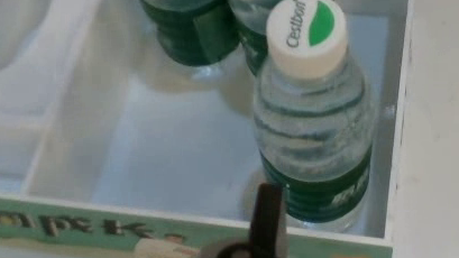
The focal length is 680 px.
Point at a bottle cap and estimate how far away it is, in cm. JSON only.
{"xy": [305, 25], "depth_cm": 27.0}
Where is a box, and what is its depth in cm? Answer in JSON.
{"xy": [144, 154], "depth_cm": 45.6}
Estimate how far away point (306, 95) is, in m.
0.286
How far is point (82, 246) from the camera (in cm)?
42.7
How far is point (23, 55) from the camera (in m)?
0.410
